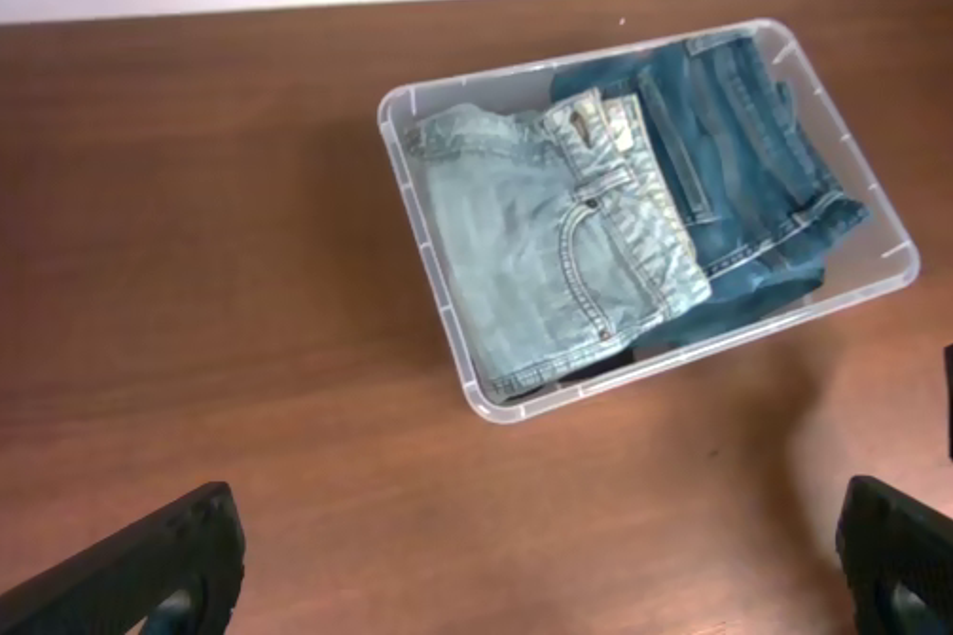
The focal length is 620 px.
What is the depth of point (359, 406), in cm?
53.0
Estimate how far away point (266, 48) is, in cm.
63.8
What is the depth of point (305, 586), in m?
0.477
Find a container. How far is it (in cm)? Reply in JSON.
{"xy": [874, 256], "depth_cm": 52.4}
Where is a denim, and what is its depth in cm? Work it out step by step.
Pixel: (567, 253)
Endpoints: (507, 116), (605, 357)
Span in the image = √((605 − 507)² + (357 − 116)²) = 260 px
Physical span ≈ 21.1 cm
Depth = focal length × physical span / span in the image = 620 × 21.1 / 260 = 50.3 cm
